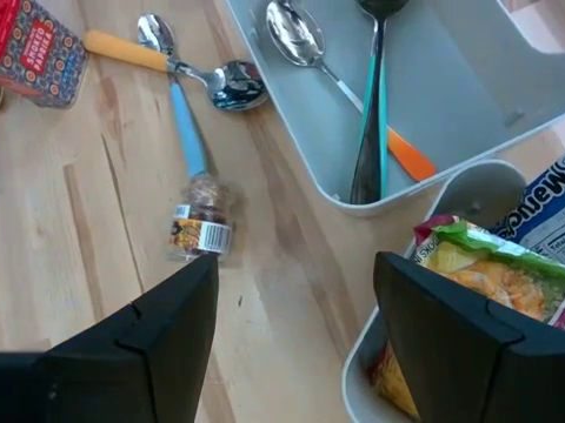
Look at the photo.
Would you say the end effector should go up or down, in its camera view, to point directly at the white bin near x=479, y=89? up
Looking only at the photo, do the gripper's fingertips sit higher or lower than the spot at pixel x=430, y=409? higher
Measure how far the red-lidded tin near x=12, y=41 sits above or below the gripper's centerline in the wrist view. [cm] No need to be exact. 7 up
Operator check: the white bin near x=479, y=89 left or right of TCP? right
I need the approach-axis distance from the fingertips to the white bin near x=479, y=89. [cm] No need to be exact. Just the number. 17
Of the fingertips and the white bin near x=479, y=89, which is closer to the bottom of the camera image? the fingertips
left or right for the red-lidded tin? left
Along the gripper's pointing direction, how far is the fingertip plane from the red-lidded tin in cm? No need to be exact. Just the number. 21
